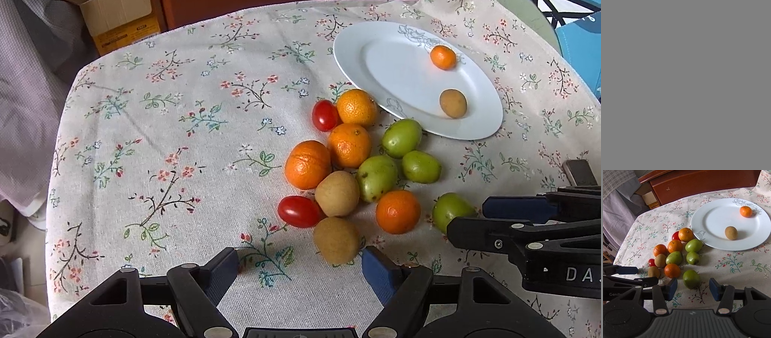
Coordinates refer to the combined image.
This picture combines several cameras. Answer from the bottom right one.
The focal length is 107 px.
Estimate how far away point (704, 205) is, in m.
0.29
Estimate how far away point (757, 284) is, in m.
0.15
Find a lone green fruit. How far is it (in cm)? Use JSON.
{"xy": [691, 279], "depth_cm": 16.4}
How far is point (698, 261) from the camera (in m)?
0.19
